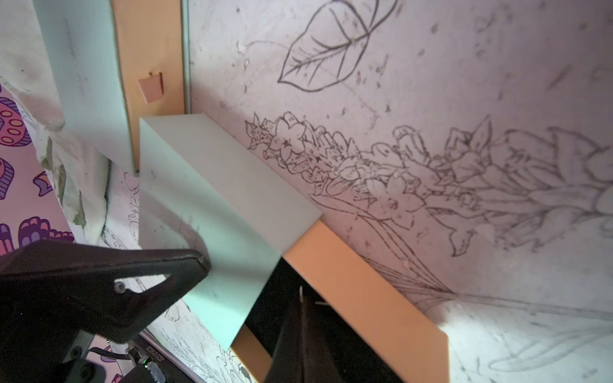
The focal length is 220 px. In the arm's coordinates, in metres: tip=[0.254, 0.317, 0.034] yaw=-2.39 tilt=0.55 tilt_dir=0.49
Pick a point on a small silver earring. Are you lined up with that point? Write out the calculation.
Small silver earring: at (301, 293)
Where the gripper would land: (327, 273)
Gap right in the picture ~ -0.002 m
Gap up in the picture ~ 0.007 m, ignoring height (the point only appears below the landing spot because of the viewpoint)
Picture right, in the arm's axes = (cos(yaw), sin(yaw)) = (cos(-2.39), sin(-2.39)) = (-0.731, -0.683)
Picture up, in the arm's axes = (-sin(yaw), cos(yaw)) = (0.683, -0.731)
Move = gap right * picture right + gap up * picture up = -0.002 * (-0.731, -0.683) + 0.007 * (0.683, -0.731) = (0.006, -0.004) m
Goal = tip + move = (0.254, 0.317) + (0.006, -0.004) = (0.260, 0.313) m
Length of the move = sqrt(0.006**2 + (-0.004)**2) = 0.007 m
Lined up (within 0.02 m)? 0.007 < 0.02, so yes
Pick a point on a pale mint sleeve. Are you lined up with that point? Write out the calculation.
Pale mint sleeve: at (216, 185)
Where the gripper would land: (327, 273)
Gap right in the picture ~ -0.036 m
Gap up in the picture ~ 0.050 m
Picture right, in the arm's axes = (cos(yaw), sin(yaw)) = (cos(-2.39), sin(-2.39)) = (-0.731, -0.683)
Picture up, in the arm's axes = (-sin(yaw), cos(yaw)) = (0.683, -0.731)
Move = gap right * picture right + gap up * picture up = -0.036 * (-0.731, -0.683) + 0.050 * (0.683, -0.731) = (0.060, -0.012) m
Goal = tip + move = (0.254, 0.317) + (0.060, -0.012) = (0.314, 0.305) m
Length of the move = sqrt(0.060**2 + (-0.012)**2) = 0.061 m
Lined up (within 0.02 m)? 0.061 >= 0.02, so no
